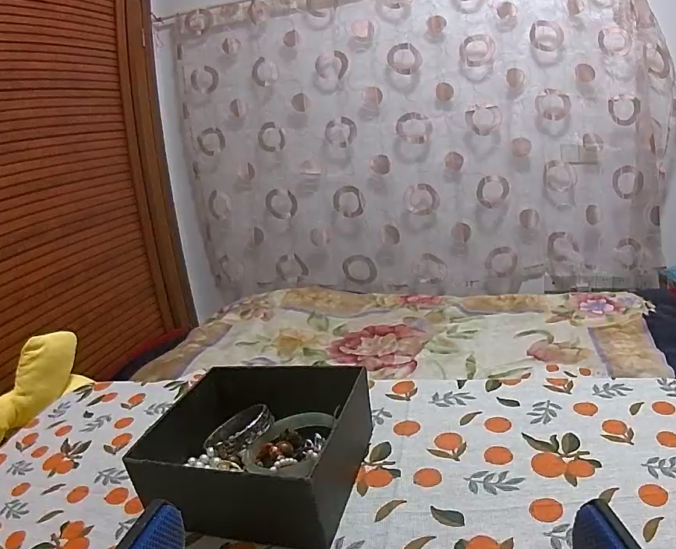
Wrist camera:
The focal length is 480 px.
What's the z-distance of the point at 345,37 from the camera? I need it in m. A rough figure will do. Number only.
2.01
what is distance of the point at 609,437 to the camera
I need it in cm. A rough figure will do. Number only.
29
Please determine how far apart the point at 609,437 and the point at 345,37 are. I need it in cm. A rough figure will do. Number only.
211
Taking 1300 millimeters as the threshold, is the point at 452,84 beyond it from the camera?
yes
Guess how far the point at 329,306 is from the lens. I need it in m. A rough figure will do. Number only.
1.51
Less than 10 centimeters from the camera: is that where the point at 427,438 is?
no
